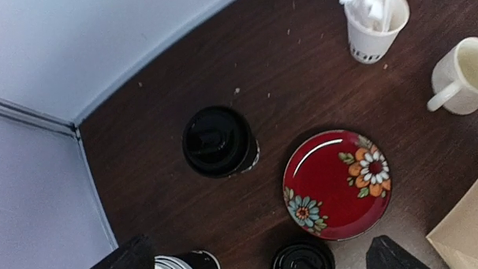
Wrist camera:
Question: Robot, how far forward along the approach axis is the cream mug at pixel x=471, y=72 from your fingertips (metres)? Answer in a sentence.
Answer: The forward offset of the cream mug at pixel x=471, y=72 from the gripper's fingertips along the approach axis is 0.282 metres.

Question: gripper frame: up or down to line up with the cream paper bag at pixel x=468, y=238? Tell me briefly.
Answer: It's down in the gripper's frame.

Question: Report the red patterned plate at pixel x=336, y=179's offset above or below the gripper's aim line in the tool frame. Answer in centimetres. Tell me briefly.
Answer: Move 14.5 centimetres down.

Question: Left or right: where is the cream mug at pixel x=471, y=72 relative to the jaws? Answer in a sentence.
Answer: The lateral correction needed for the cream mug at pixel x=471, y=72 is to the right.

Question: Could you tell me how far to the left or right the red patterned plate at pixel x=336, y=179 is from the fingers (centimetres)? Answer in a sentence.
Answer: With respect to the gripper tips, the lateral displacement of the red patterned plate at pixel x=336, y=179 is 10.8 centimetres to the right.

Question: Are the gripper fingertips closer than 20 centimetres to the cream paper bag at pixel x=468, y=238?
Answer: No

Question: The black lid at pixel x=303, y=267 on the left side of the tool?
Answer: No

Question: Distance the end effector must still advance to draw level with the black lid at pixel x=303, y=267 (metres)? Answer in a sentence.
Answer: Projected onto the approach axis, the distance from the fingertips to the black lid at pixel x=303, y=267 comes to 0.145 metres.

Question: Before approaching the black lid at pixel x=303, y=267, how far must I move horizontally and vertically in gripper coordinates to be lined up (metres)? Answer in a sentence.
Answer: The gripper should go 0.058 metres to the right and 0.232 metres down.

